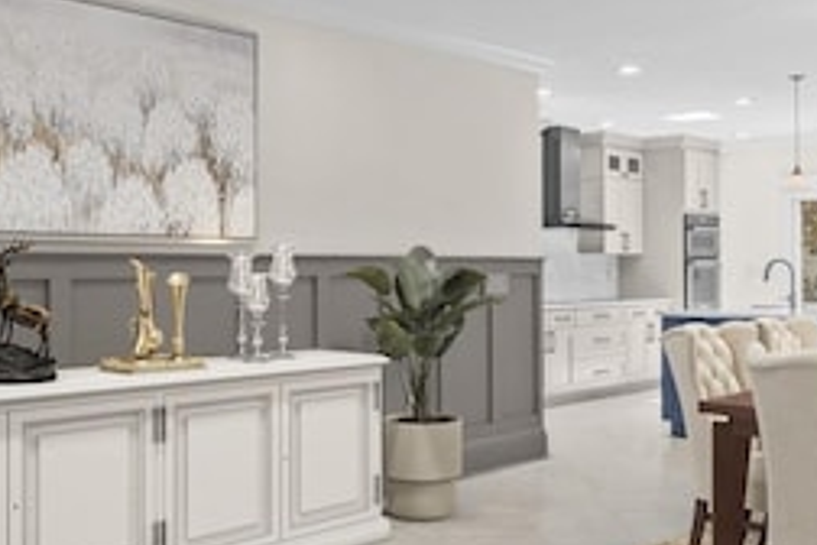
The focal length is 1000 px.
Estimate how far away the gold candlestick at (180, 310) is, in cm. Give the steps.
Edges: (178, 271), (178, 360)
Real size ≈ 35.3 cm
Apparent size = 360 - 271 = 89 px
Distance from the camera = focal length * real size / apparent size = 1000 * 35.3 / 89 = 396.6 cm
